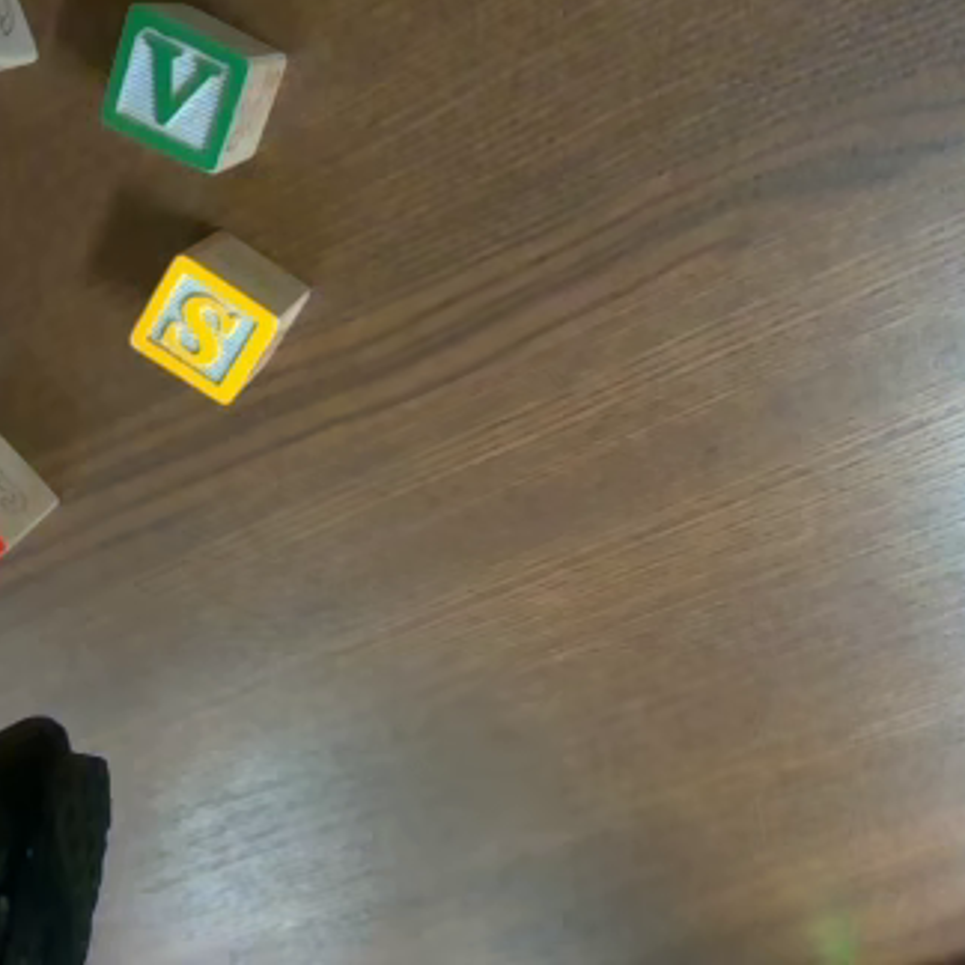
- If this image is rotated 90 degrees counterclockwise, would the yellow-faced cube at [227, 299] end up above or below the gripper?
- below
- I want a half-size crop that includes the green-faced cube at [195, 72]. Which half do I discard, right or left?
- right
